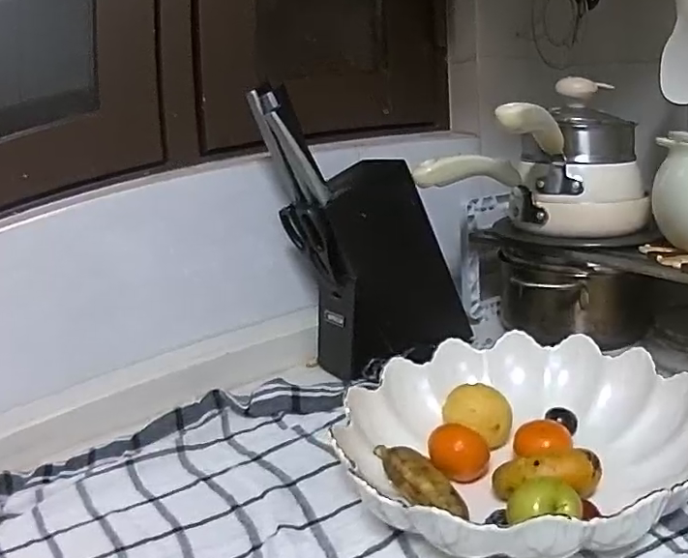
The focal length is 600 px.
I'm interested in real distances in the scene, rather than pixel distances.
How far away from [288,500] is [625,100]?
2.218ft

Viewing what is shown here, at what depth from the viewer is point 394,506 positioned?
340 mm

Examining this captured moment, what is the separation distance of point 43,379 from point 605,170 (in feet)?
2.198

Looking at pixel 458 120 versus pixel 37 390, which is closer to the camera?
pixel 37 390

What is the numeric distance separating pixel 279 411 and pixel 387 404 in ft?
0.497

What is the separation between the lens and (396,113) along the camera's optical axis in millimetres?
828

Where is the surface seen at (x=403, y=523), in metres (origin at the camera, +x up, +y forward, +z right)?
(-0.154, 0.355, 0.035)

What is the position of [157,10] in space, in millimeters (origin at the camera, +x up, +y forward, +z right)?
(334, 660, -245)

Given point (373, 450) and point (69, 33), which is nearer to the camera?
point (373, 450)

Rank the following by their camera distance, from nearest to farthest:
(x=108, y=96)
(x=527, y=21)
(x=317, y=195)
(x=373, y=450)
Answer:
(x=373, y=450) < (x=317, y=195) < (x=108, y=96) < (x=527, y=21)

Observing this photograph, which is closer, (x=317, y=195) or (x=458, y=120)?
(x=317, y=195)

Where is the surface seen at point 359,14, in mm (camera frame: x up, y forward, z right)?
(370, 781, 0)

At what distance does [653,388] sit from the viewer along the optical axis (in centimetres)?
44.9

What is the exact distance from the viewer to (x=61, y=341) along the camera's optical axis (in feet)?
2.012

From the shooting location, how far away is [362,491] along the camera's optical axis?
356mm

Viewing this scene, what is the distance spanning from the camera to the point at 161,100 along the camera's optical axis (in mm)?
686

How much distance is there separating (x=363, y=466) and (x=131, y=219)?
1.269 ft

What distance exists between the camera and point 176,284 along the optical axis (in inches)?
26.22

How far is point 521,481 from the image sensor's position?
369mm

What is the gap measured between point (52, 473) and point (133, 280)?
0.220 meters

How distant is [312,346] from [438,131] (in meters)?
0.366

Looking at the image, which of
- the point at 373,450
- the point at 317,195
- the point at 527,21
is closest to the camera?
the point at 373,450

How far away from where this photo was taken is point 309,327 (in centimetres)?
73.1
